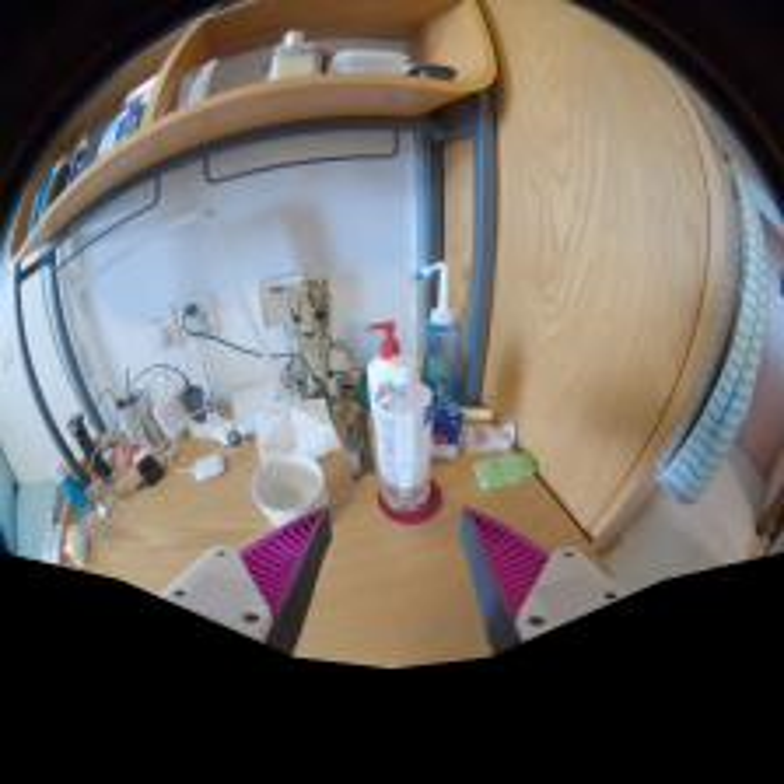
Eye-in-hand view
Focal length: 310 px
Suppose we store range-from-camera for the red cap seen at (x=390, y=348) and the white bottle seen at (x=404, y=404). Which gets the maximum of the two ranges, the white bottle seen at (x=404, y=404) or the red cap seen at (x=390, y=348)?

the red cap

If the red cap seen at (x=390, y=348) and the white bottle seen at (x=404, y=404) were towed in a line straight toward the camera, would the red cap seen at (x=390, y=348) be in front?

no

